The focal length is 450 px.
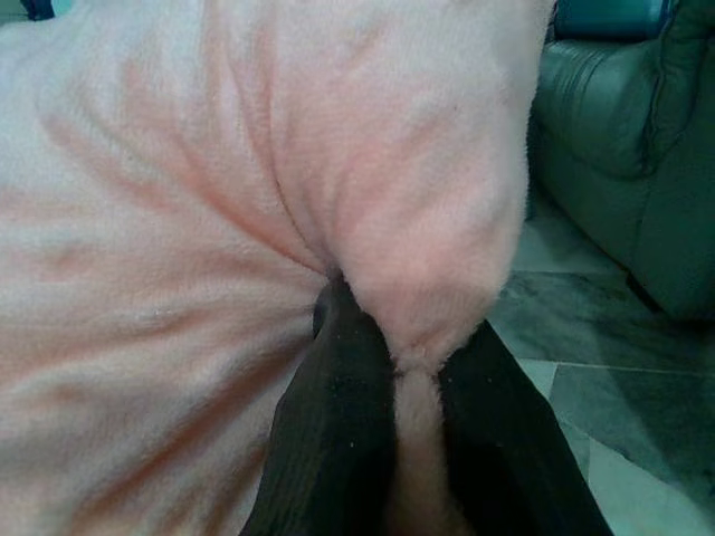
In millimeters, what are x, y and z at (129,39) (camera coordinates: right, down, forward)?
(-52, -51, 104)

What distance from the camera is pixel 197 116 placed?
0.309 ft

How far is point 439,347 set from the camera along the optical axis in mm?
65

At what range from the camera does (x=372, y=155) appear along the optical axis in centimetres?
7.2

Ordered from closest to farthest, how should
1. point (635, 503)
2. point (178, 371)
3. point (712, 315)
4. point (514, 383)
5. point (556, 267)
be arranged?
point (514, 383), point (178, 371), point (635, 503), point (712, 315), point (556, 267)

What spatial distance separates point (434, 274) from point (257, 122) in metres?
0.050

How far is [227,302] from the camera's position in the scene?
3.63 inches

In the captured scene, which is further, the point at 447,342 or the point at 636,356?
the point at 636,356

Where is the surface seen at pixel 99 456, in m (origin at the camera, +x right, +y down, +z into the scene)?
(-0.045, 0.034, 0.079)

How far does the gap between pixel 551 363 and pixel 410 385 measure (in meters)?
0.796

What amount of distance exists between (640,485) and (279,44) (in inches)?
26.20

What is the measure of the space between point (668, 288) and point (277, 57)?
2.925 feet

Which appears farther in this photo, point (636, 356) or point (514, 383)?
point (636, 356)

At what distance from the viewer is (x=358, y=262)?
7.2 cm

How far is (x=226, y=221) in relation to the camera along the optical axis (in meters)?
0.096

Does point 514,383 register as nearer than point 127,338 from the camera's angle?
Yes

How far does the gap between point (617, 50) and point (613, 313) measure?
49.0 centimetres

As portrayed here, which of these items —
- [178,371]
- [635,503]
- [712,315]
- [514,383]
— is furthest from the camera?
[712,315]

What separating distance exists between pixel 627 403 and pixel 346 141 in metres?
0.772

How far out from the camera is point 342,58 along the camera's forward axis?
7.8 centimetres

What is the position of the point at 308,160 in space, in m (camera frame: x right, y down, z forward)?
(-0.009, -0.019, 0.082)

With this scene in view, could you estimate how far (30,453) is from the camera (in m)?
0.077

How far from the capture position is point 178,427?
0.083 meters
